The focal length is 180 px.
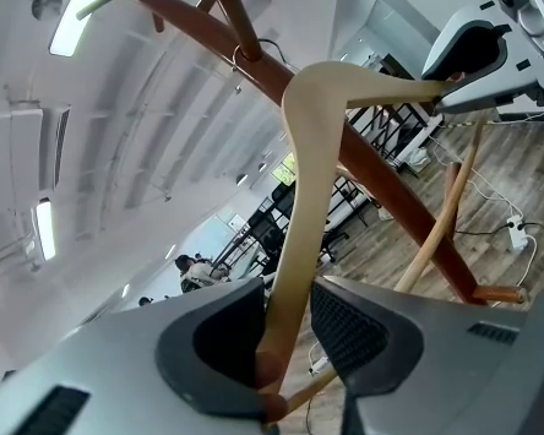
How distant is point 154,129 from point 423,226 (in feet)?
12.144

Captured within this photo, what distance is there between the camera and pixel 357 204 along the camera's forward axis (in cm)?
268.6

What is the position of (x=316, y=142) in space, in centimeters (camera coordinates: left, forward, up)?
(-2.9, 11.0, 4.8)

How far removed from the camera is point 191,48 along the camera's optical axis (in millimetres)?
1858

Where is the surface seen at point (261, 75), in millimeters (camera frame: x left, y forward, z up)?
(13, 159, 147)

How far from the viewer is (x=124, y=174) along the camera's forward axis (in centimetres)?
285.3

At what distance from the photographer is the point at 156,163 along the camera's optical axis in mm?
3458

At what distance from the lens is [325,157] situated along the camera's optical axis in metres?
0.110

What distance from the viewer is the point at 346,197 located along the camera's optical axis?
2761 millimetres

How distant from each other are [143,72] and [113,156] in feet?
4.463

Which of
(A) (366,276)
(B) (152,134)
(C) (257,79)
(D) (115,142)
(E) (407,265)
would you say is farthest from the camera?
(B) (152,134)

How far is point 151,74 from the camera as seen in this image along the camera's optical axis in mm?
1730

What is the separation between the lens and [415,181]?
188.8 centimetres

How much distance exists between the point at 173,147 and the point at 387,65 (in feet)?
13.928

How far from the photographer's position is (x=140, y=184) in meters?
3.485

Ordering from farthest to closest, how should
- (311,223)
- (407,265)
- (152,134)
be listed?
(152,134) > (407,265) > (311,223)

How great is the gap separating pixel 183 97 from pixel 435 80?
3591mm

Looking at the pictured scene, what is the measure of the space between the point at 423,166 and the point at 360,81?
2.598 m

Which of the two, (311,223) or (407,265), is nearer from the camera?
(311,223)

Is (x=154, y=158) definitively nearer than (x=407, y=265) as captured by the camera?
No

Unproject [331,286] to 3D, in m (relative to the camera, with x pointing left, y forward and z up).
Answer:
(-0.029, 0.088, -0.035)

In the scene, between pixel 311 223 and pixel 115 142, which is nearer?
pixel 311 223

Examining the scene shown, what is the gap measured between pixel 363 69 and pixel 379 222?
2354 millimetres
